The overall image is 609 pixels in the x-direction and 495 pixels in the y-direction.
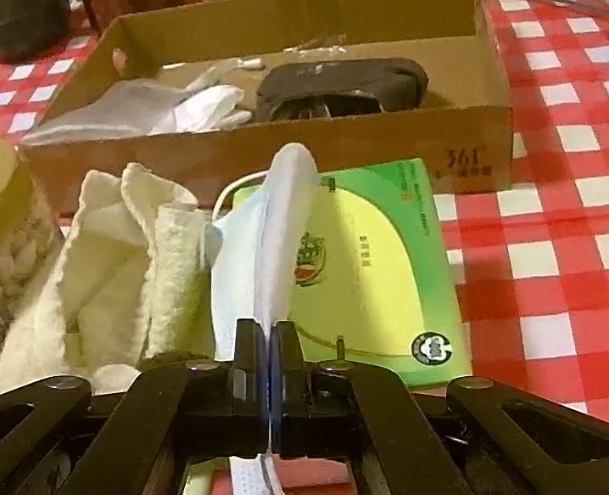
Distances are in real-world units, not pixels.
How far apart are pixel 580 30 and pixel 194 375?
1.747 ft

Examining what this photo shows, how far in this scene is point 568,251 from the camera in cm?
34.8

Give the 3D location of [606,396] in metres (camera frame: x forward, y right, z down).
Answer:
(0.280, 0.147, 0.075)

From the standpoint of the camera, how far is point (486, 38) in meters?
0.437

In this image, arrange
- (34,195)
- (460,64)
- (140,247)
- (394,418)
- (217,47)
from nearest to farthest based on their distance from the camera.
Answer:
1. (394,418)
2. (140,247)
3. (34,195)
4. (460,64)
5. (217,47)

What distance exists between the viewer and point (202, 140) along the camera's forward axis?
0.389 m

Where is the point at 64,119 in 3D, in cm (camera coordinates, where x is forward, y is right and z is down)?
(43.8, -17.7, -9.3)

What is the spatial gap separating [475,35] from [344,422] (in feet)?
1.646

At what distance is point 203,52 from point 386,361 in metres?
0.436

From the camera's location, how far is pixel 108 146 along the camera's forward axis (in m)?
0.401

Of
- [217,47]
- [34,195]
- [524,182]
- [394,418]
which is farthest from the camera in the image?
[217,47]

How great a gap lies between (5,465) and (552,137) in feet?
1.387

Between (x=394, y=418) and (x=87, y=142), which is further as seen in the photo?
(x=87, y=142)

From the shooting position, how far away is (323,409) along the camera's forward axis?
104 millimetres

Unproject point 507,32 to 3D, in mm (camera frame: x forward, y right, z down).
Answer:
(529, 186, -190)

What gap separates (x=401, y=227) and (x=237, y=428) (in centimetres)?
18.1

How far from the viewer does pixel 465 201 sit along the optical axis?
1.289 ft

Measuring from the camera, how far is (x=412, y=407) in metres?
0.092

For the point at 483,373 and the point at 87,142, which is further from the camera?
the point at 87,142

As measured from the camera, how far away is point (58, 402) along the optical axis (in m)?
0.090

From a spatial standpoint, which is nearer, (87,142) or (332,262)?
(332,262)

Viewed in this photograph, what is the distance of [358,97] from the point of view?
39.6 cm

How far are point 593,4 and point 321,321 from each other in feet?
1.504
